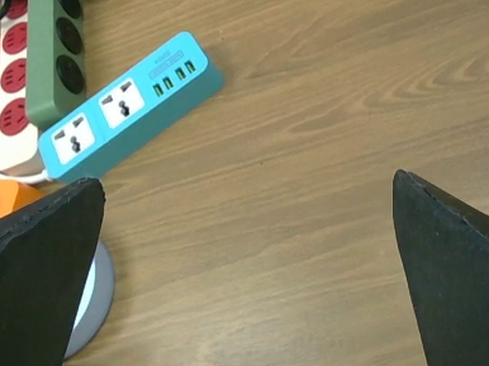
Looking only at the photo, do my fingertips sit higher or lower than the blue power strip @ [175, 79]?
Lower
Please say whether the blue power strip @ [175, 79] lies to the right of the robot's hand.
No
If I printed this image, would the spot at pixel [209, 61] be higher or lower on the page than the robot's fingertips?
Higher
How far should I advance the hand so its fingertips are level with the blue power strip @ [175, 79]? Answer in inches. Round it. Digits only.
8
